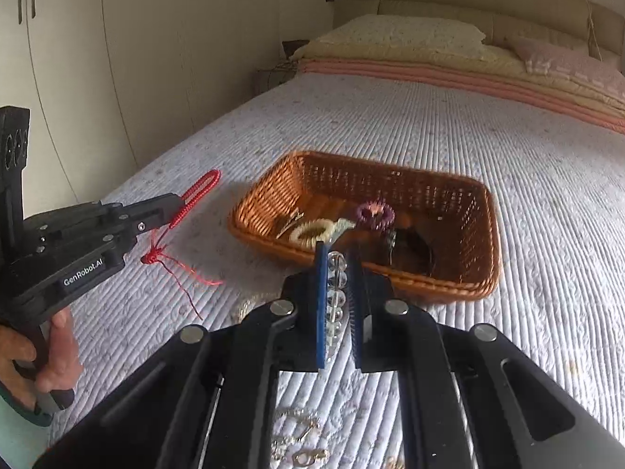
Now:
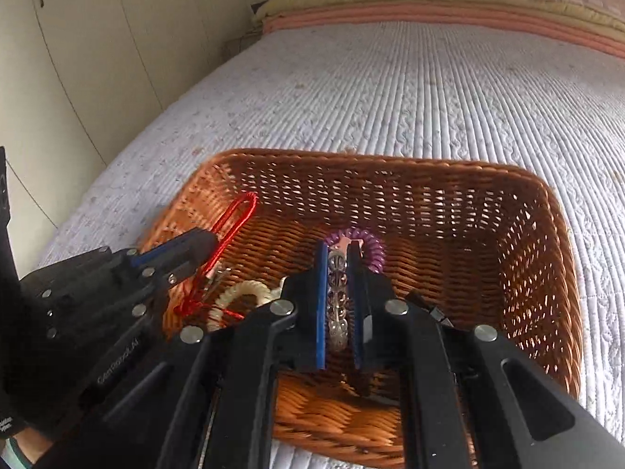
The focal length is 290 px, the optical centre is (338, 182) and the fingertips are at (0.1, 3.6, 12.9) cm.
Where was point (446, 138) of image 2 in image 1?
[435, 168]
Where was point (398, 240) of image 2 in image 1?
[401, 214]
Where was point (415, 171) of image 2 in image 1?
[415, 174]
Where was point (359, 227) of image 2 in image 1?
[378, 204]
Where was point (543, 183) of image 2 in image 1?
[487, 190]
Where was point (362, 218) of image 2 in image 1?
[381, 199]
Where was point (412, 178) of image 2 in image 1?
[412, 178]
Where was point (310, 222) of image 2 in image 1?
[349, 198]
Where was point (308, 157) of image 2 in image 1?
[355, 160]
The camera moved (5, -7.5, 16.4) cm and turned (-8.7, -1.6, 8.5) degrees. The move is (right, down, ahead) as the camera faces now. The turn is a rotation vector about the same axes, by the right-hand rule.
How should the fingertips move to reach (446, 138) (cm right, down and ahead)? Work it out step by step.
Same point in image 1: (435, 168)
Lens distortion: small
Without the rotation = (435, 168) rotated by (8.7, 1.6, -8.5) degrees = (440, 108)
Disparity in y = 108 − 138 = -30 px
Pixels from centre = 108 − 182 = -74 px
Depth = (focal length × move down − pixels from centre × move ahead) / disparity = (290 × (-7.5) − (-74) × 16.4) / (-30) = (-2175 − (-1213.6)) / (-30) = -961.4 / (-30) = 32.0 cm
Right of the camera ≈ 12.7 cm
Down from the camera ≈ -5.2 cm
Offset = (right, down, depth) − fingertips = (12.7, -5.2, 32.0) − (0.1, 3.6, 12.9) = (12.6, -8.8, 19.1) cm
If I closed now, would that point be between the fingertips? no
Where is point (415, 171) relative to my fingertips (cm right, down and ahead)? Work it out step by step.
Same point in image 1: (415, 174)
Lens distortion: small
Without the rotation = (415, 174) rotated by (8.7, 1.6, -8.5) degrees = (420, 117)
Disparity in y = 117 − 171 = -54 px
Pixels from centre = 117 − 182 = -65 px
Depth = (focal length × move down − pixels from centre × move ahead) / disparity = (290 × (-7.5) − (-65) × 16.4) / (-54) = (-2175 − (-1066)) / (-54) = -1109 / (-54) = 20.5 cm
Right of the camera ≈ 5.7 cm
Down from the camera ≈ -0.8 cm
Offset = (right, down, depth) − fingertips = (5.7, -0.8, 20.5) − (0.1, 3.6, 12.9) = (5.6, -4.4, 7.6) cm
If I closed now, would that point be between the fingertips? no
